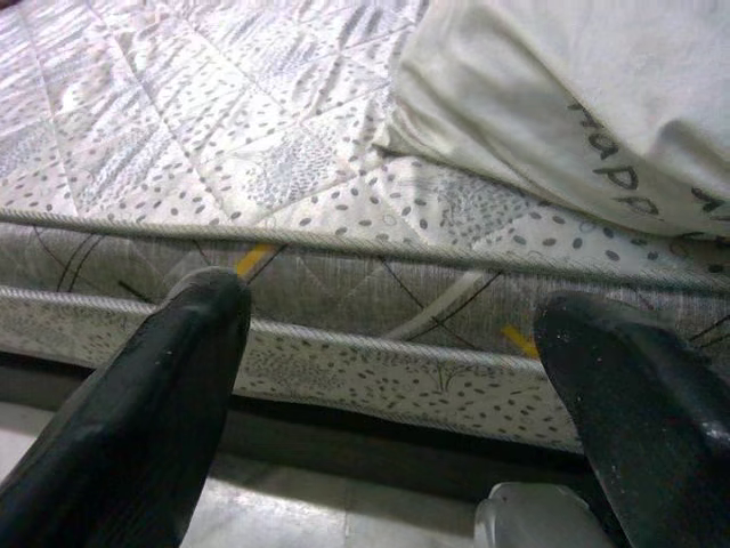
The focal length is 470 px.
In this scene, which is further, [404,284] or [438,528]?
[438,528]

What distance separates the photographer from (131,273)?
364 millimetres

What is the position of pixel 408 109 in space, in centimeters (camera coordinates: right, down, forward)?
(3.0, -12.4, 34.8)

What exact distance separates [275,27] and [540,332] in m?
0.588

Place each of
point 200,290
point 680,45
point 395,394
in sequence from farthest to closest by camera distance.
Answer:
1. point 395,394
2. point 680,45
3. point 200,290

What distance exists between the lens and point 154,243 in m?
0.349

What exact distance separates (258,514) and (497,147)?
561mm

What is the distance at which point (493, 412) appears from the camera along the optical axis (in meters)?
0.375

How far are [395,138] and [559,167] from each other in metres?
0.133

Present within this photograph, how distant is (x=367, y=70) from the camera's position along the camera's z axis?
46.5 cm

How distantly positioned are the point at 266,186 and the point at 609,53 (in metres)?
0.243

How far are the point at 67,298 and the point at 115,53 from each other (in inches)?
14.57

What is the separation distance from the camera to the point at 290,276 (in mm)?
326

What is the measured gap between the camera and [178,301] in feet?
0.261

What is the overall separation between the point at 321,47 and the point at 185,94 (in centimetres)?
15.7

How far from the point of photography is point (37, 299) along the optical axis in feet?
1.346

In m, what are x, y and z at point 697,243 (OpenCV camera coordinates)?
(0.196, -0.017, 0.273)

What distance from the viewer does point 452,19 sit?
291 millimetres

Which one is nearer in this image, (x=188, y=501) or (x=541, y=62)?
(x=188, y=501)

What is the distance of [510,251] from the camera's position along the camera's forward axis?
11.43 inches

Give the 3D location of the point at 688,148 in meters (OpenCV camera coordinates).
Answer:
(0.132, -0.051, 0.189)

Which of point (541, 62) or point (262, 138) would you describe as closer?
point (541, 62)

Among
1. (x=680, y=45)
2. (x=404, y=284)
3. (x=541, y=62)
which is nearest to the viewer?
(x=680, y=45)
